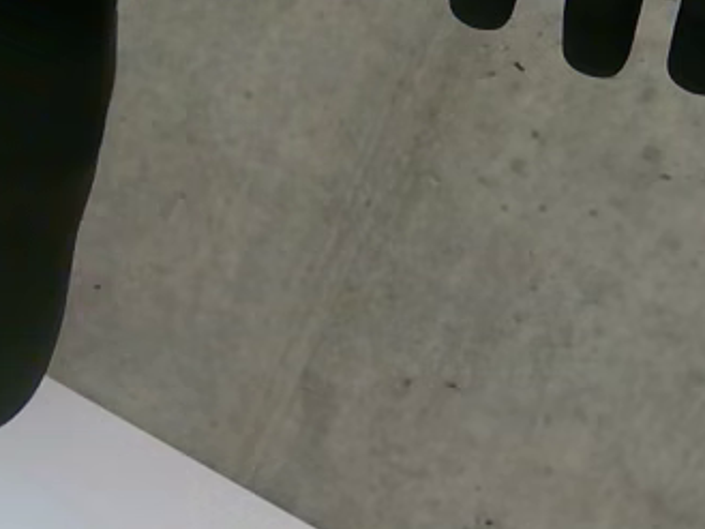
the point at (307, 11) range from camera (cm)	75.2
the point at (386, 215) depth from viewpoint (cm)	71.9
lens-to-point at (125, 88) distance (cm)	81.6
